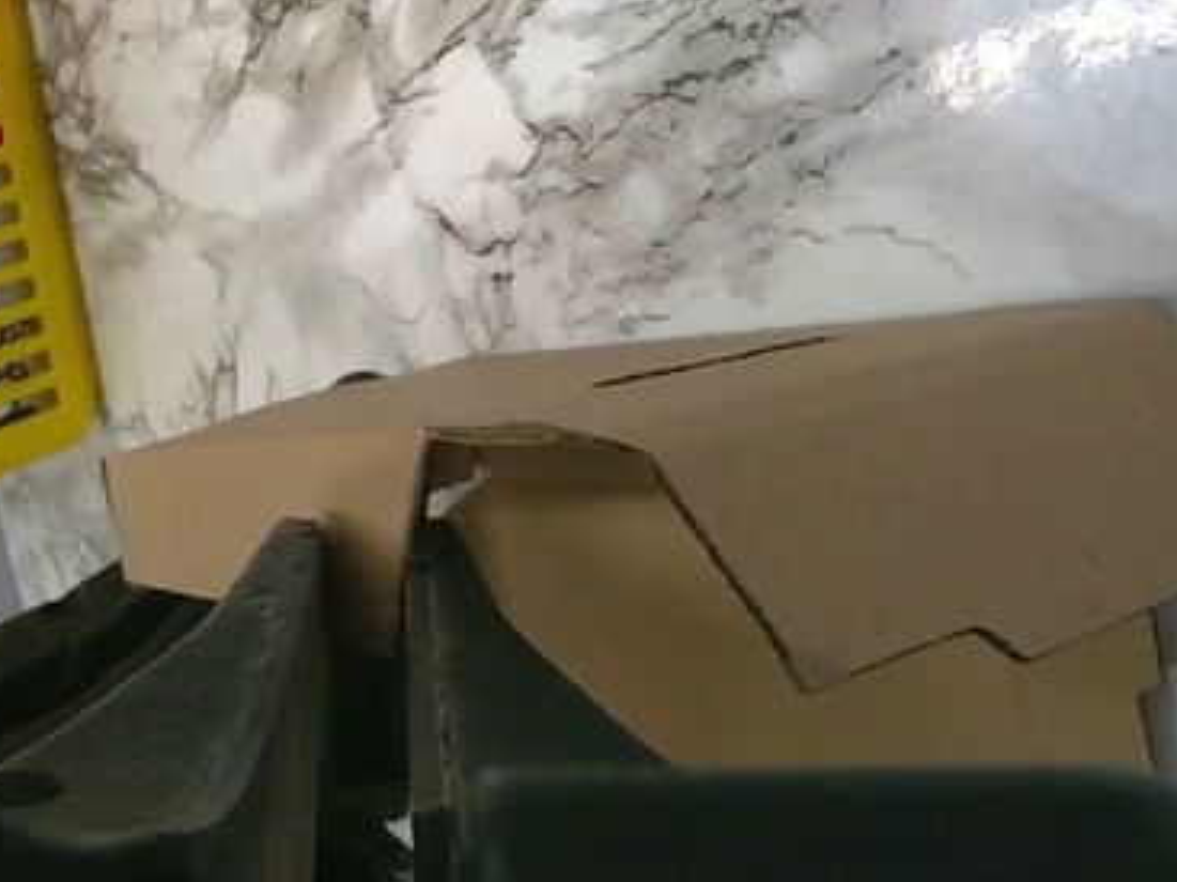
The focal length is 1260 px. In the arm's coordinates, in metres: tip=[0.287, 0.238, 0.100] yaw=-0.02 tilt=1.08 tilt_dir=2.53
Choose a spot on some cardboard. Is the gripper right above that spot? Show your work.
Cardboard: at (729, 527)
Spot straight below the gripper: (475, 516)
Gap right in the image ≈ 0.049 m
Gap up in the image ≈ 0.021 m
Image right, in the arm's axes = (cos(yaw), sin(yaw)) = (cos(-0.02), sin(-0.02)) = (1.000, -0.020)
Image up, in the arm's axes = (-sin(yaw), cos(yaw)) = (0.020, 1.000)
Move = gap right × image right + gap up × image up = 0.049 × (1.000, -0.020) + 0.021 × (0.020, 1.000) = (0.049, 0.020) m
Goal = tip + move = (0.287, 0.238) + (0.049, 0.020) = (0.336, 0.258) m
Distance to move = √(0.049² + 0.020²) = 0.053 m
Lined up (within 0.02 m)? 0.053 ≥ 0.02, so no
